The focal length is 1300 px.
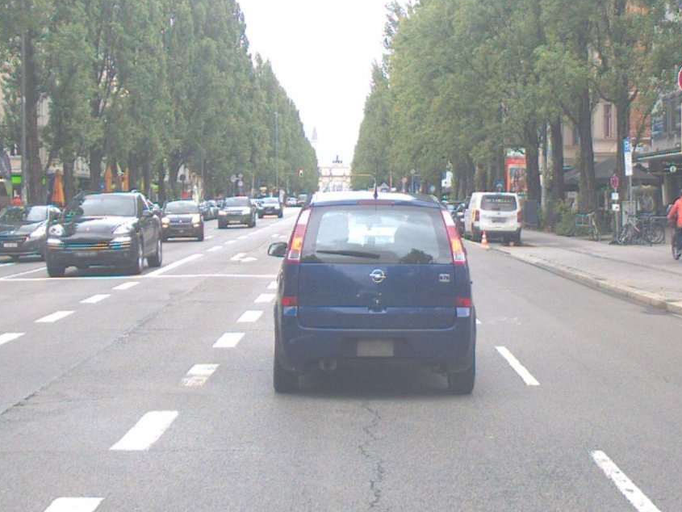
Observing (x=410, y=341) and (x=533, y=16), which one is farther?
(x=533, y=16)

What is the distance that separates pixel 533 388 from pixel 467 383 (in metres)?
1.05

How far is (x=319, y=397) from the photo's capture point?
10.3 m

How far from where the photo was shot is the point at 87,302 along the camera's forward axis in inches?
797

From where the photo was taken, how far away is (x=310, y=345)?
10.0 m

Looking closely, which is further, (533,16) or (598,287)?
(533,16)

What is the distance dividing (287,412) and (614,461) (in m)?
2.81

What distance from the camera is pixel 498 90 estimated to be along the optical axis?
61.0m

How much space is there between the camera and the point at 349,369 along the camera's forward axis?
33.8ft

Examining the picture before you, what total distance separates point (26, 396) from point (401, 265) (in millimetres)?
3332

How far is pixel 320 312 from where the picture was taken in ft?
32.8

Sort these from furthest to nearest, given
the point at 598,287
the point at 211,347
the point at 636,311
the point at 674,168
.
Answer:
the point at 674,168 → the point at 598,287 → the point at 636,311 → the point at 211,347

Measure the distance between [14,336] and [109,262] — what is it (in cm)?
1193

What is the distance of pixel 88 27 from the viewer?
77992 mm

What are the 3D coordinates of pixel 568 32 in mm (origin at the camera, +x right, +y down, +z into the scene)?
(8538, -7992, 48385)

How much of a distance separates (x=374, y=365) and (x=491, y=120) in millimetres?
63668

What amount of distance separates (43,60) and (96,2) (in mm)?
11604

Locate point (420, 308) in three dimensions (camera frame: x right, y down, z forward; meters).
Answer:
(0.61, 0.38, 9.99)

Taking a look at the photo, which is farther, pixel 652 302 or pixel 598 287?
pixel 598 287

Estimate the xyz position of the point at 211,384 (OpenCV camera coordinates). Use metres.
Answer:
(-1.09, 1.03, 11.18)

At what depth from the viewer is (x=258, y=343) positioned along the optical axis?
47.9 ft

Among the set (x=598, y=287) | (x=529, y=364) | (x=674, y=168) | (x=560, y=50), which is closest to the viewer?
(x=529, y=364)

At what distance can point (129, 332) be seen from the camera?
15861 mm
